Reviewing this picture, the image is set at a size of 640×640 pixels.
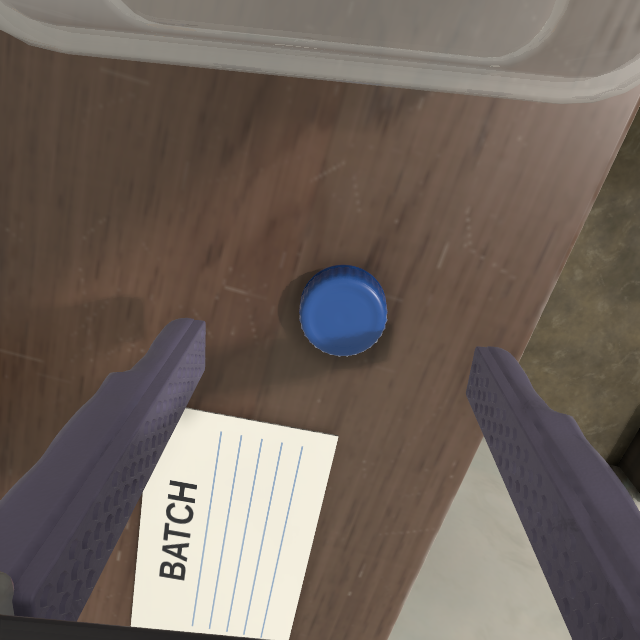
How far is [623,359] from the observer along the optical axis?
105.4cm

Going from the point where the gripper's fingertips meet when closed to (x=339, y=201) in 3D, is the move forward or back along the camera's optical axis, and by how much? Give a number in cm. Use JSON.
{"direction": "forward", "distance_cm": 2.1}

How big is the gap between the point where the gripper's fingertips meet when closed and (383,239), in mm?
50

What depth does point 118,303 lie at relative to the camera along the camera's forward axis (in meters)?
0.205

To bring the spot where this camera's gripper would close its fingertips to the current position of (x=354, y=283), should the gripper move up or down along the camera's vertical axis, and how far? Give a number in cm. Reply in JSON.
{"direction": "up", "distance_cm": 2.4}

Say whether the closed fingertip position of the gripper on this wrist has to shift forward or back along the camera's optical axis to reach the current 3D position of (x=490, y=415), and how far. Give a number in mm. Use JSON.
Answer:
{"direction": "back", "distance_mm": 25}

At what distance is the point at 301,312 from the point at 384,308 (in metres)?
0.029

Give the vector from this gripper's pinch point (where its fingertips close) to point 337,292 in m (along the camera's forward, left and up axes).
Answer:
(0.019, 0.000, 0.021)

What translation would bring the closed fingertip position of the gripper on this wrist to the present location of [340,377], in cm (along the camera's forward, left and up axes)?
(4.6, -0.2, -1.1)

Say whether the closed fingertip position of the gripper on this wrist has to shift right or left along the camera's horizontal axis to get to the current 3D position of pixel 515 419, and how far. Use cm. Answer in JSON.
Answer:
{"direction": "right", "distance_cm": 4.0}

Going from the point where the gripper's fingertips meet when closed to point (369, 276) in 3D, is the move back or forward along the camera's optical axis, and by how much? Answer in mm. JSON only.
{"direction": "forward", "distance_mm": 26}

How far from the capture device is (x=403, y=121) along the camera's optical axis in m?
0.178

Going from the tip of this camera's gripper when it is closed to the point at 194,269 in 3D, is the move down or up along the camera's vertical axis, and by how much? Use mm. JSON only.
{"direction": "up", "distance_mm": 30}

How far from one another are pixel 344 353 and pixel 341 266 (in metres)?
0.031

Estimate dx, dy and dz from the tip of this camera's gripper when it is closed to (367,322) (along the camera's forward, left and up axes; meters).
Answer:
(0.023, -0.011, 0.011)

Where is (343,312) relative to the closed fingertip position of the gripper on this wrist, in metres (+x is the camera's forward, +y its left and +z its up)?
(0.022, -0.003, 0.014)

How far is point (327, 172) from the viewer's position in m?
0.185

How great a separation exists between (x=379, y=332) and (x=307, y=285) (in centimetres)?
3.1

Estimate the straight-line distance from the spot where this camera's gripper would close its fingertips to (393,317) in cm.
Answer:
4.4

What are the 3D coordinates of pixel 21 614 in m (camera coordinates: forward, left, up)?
(0.073, 0.040, -0.039)
